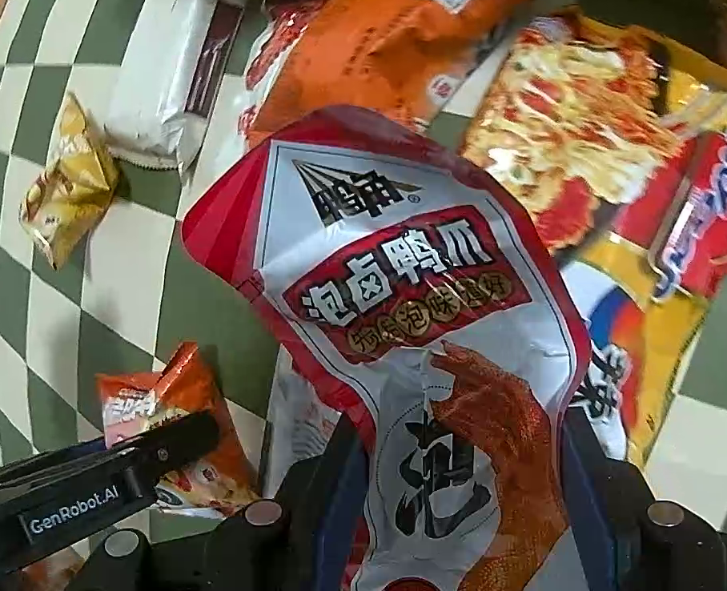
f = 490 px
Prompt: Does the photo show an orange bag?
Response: yes

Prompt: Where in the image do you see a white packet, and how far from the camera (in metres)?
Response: (x=170, y=77), 0.205 m

